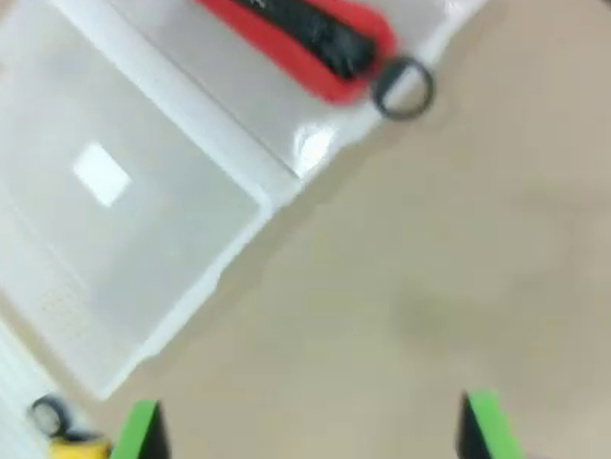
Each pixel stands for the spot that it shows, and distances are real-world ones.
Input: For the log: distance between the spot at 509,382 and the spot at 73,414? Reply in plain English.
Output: The actual distance between the spot at 509,382 and the spot at 73,414 is close to 21.9 in.
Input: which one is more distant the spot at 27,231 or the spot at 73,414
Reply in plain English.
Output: When the spot at 27,231 and the spot at 73,414 are compared by camera distance, the farther is the spot at 73,414.
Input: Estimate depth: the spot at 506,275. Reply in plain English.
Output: The estimated depth of the spot at 506,275 from the camera is 15.7 in.
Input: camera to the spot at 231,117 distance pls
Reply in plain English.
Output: Along the camera's viewing axis, the spot at 231,117 is 16.8 in out.
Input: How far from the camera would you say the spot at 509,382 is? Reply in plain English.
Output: The depth of the spot at 509,382 is 15.9 in.
